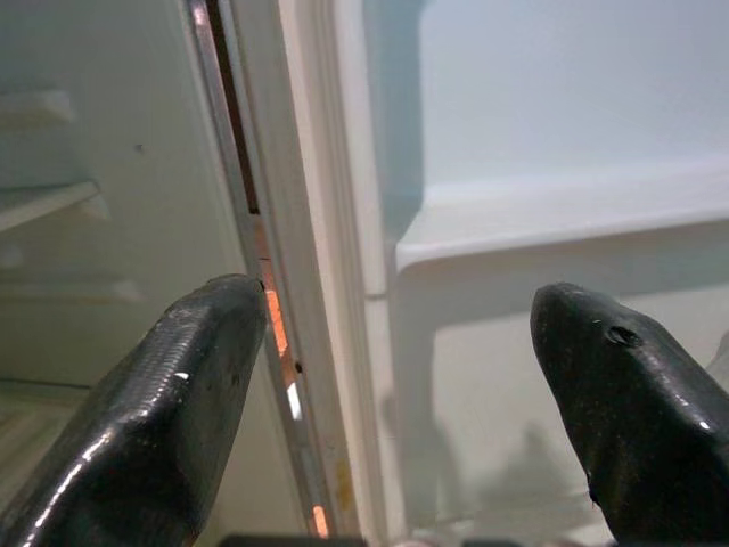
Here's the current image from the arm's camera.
Q1. Compare the surface at (79, 109) with the surface at (647, 393): which one is closer to the camera?
A1. the surface at (647, 393)

Q2. Give the depth of the surface at (388, 525) relative to the camera.
A2. about 0.302 m

Q3. I need to know: is the surface at (633, 529) over 0.1 m from the camera? (yes/no)
A3. no

Q4. What is the depth value of the surface at (687, 439)?
A4. about 0.057 m

